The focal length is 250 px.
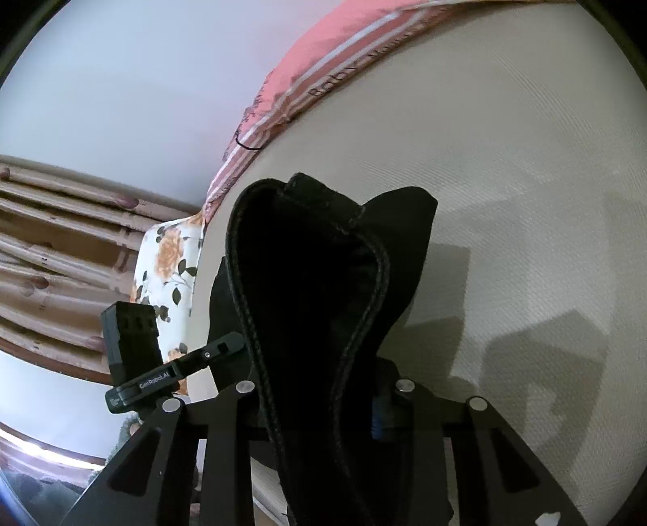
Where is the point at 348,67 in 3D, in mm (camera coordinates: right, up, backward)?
(37, 280, -249)

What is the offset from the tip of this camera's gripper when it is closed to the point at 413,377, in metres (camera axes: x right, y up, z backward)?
(0.058, -0.029, -0.013)

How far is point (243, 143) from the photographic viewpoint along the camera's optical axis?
16.68 inches

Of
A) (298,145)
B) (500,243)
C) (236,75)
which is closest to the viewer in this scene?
(500,243)

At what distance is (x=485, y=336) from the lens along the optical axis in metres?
0.115

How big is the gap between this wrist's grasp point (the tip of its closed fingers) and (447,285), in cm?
8.3

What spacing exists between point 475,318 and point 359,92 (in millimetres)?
292

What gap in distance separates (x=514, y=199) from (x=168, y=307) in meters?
0.847

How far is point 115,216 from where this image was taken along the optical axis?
0.827m

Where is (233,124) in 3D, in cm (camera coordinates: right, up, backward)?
(-25.6, 43.6, -59.4)

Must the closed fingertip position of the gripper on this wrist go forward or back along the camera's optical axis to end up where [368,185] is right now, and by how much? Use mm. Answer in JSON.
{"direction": "forward", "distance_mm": 85}

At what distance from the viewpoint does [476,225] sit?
13.2 cm

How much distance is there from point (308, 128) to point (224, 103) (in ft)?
1.265

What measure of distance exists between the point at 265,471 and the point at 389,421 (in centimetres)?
26.4

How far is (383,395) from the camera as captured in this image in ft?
0.249

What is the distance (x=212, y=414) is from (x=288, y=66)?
16.17 inches

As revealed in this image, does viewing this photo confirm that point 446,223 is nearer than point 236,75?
Yes

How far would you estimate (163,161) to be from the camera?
740mm

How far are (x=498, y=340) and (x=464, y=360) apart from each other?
0.076ft

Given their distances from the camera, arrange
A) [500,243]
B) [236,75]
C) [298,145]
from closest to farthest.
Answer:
[500,243]
[298,145]
[236,75]

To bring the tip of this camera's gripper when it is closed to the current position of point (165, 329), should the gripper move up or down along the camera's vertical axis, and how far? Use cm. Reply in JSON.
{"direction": "down", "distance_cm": 13.7}

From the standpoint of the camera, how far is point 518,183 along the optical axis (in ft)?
0.363

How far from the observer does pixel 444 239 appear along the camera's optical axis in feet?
0.486

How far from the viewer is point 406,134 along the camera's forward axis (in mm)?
189

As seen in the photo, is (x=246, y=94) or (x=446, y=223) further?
(x=246, y=94)

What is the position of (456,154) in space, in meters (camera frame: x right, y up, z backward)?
(0.099, 0.088, -0.148)
